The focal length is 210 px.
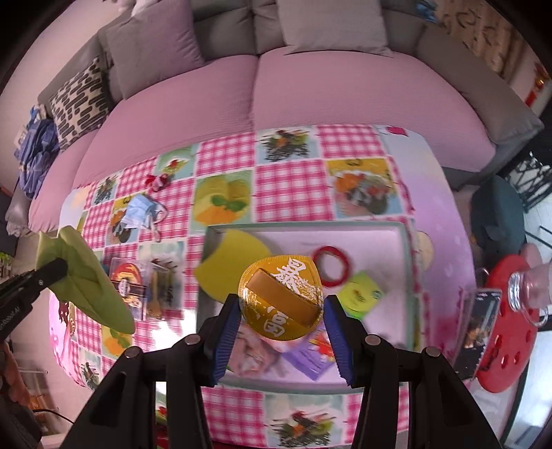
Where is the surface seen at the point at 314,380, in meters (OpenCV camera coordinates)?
(0.048, 0.188, 0.245)

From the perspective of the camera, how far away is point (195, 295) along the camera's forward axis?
311 millimetres

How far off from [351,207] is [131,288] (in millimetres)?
365

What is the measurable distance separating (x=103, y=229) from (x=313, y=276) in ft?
1.68

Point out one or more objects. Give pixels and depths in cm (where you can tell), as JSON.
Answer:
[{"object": "red ring", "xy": [332, 270]}, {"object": "grey tray", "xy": [407, 249], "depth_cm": 25.3}, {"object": "red round stool", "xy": [507, 321]}]

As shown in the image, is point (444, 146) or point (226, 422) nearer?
point (226, 422)

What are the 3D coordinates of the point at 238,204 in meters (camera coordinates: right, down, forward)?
(-0.070, -0.065, 0.349)

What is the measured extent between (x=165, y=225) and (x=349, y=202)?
12.92 inches

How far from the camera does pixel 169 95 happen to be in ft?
1.72

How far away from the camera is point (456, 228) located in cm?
28.2

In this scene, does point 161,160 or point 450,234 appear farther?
point 161,160

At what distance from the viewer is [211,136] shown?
0.44 metres

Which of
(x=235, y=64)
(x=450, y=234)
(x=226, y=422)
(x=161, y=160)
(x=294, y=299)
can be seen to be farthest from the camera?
(x=235, y=64)

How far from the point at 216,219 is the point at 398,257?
0.970 feet

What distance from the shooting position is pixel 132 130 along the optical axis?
500 mm

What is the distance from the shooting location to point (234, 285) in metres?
0.26

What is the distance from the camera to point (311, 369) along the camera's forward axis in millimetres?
243

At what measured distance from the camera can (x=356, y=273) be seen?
0.28 metres
